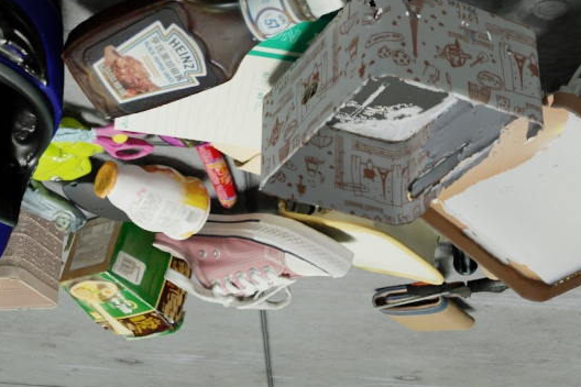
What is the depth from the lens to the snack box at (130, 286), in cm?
109.0
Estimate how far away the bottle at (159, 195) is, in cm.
95.0
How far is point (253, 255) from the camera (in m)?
0.94
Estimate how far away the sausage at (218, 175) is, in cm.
94.2
